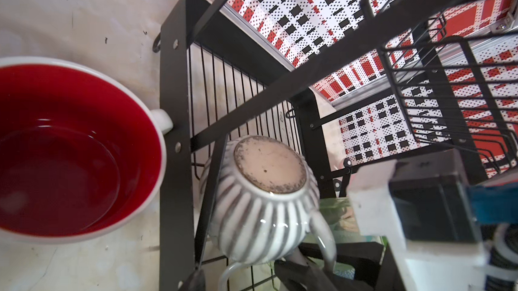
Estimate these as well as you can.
Own-frame vertical gripper shift toward the red-inside mug at pixel [65, 156]:
up
the red-inside mug at pixel [65, 156] lateral side vs the fingertips:
left
the red-inside mug at pixel [65, 156] depth along approach from the jaw tips (m):
0.07
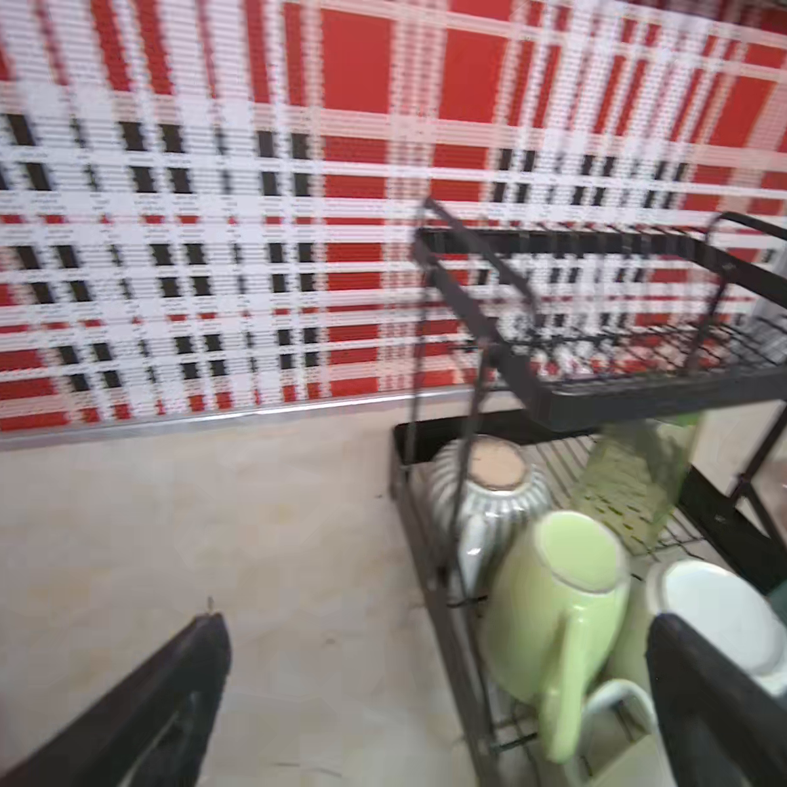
the mug at pixel [559, 588] lateral side vs the fingertips:
right
the mug at pixel [559, 588] depth along approach from the jaw tips (m):
0.11
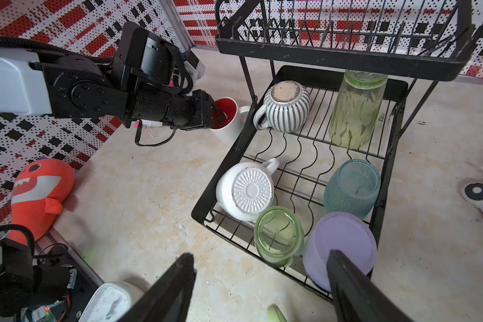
the white mug at pixel [232, 125] lateral side vs the fingertips:
left
the teal tumbler at pixel [353, 186] depth along approach from the jaw tips (m):
0.15
